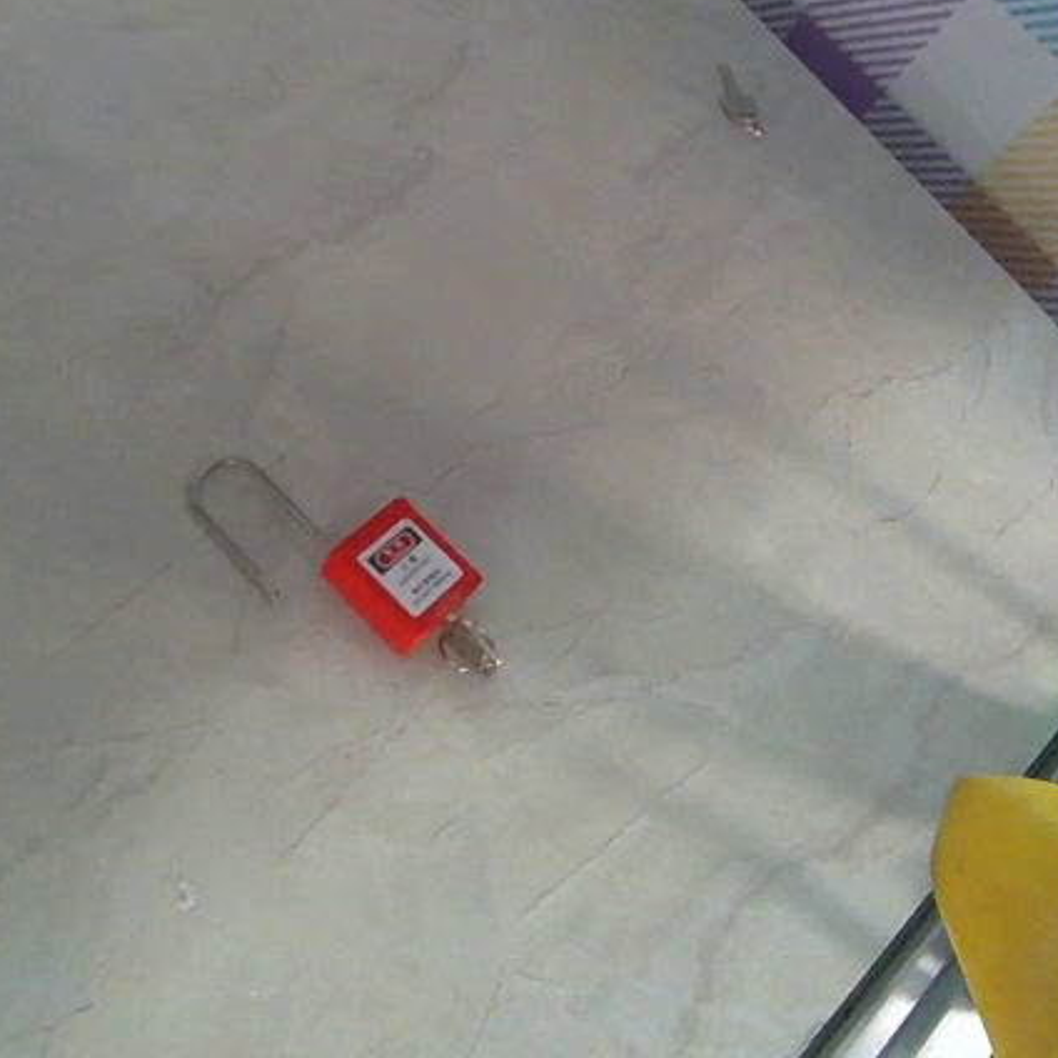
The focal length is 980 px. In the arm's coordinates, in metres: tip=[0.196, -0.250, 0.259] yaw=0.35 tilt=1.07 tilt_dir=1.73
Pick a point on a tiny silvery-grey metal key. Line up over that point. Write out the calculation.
Tiny silvery-grey metal key: pixel (470, 650)
Spot straight below the gripper: (177, 1013)
Offset right in the image ≈ 0.091 m
Offset up in the image ≈ 0.120 m
Image right, in the arm's axes = (cos(yaw), sin(yaw)) = (cos(0.35), sin(0.35)) = (0.939, 0.343)
Image up, in the arm's axes = (-sin(yaw), cos(yaw)) = (-0.343, 0.939)
Move = offset right × image right + offset up × image up = 0.091 × (0.939, 0.343) + 0.120 × (-0.343, 0.939) = (0.044, 0.144) m
New position = tip + move = (0.196, -0.250) + (0.044, 0.144) = (0.240, -0.106) m
Length of the move = √(0.044² + 0.144²) = 0.151 m
Lined up before moving (within 0.02 m)? 0.151 ≥ 0.02, so no
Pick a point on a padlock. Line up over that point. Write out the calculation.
Padlock: pixel (400, 572)
Spot straight below the gripper: (177, 1013)
Offset right in the image ≈ 0.058 m
Offset up in the image ≈ 0.139 m
Image right, in the arm's axes = (cos(yaw), sin(yaw)) = (cos(0.35), sin(0.35)) = (0.939, 0.343)
Image up, in the arm's axes = (-sin(yaw), cos(yaw)) = (-0.343, 0.939)
Move = offset right × image right + offset up × image up = 0.058 × (0.939, 0.343) + 0.139 × (-0.343, 0.939) = (0.007, 0.150) m
New position = tip + move = (0.196, -0.250) + (0.007, 0.150) = (0.203, -0.100) m
Length of the move = √(0.007² + 0.150²) = 0.150 m
Lined up before moving (within 0.02 m)? 0.150 ≥ 0.02, so no
